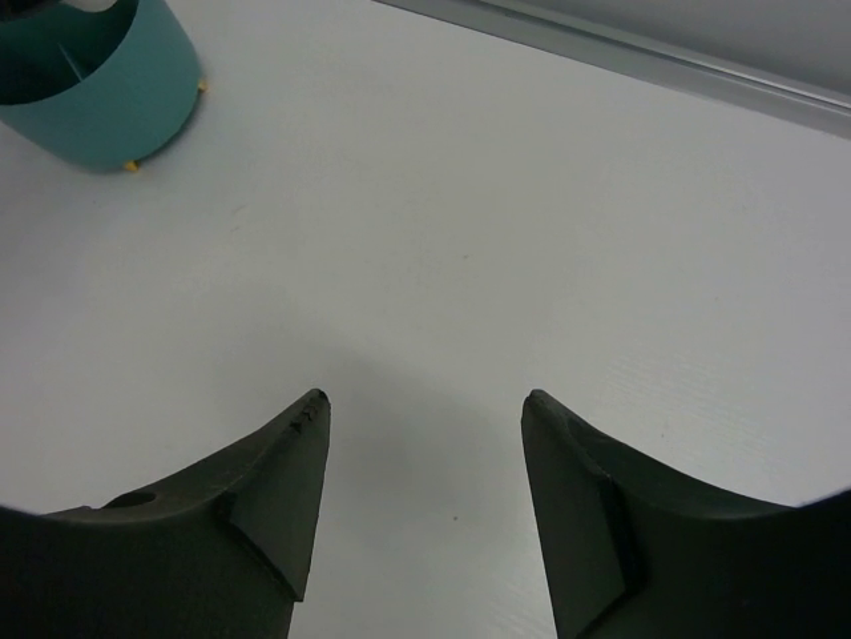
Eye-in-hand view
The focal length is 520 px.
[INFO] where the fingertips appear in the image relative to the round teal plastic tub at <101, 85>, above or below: Below.
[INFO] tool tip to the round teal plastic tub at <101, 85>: 33 cm.
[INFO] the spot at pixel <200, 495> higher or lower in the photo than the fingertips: Lower.
